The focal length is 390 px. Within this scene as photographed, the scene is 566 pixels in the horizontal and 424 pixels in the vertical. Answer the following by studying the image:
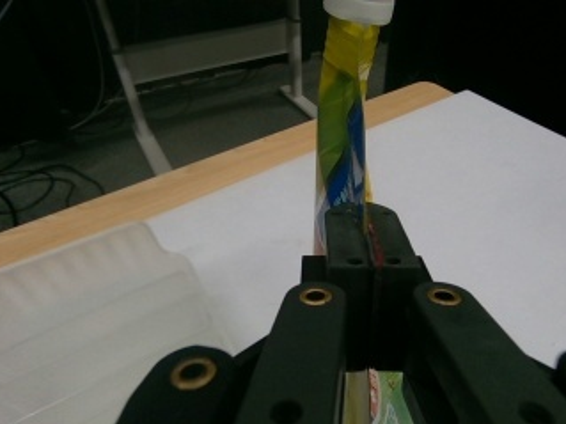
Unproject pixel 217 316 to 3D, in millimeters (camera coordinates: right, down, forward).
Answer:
(-55, 89, 334)

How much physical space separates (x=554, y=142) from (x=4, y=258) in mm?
678

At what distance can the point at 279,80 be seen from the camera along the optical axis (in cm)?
199.8

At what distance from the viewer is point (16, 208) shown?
136.9cm

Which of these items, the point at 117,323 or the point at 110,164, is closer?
the point at 117,323

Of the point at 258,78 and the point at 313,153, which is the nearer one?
the point at 313,153

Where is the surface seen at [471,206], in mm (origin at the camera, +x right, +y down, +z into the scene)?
(213, -6, 415)

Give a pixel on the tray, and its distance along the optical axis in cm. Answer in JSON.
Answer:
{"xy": [68, 309], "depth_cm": 30.0}

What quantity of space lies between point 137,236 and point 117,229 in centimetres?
1.5

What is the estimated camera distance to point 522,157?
1.560 ft

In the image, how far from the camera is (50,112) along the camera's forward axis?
1.426 m

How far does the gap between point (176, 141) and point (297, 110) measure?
1.811 feet

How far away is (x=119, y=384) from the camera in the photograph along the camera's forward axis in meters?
0.252

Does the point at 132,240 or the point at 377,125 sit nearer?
the point at 132,240

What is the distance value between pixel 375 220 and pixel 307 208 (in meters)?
0.322

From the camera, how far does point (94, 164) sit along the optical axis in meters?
1.534

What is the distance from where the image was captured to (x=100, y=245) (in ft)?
0.939

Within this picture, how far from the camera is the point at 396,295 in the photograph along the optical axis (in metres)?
0.078
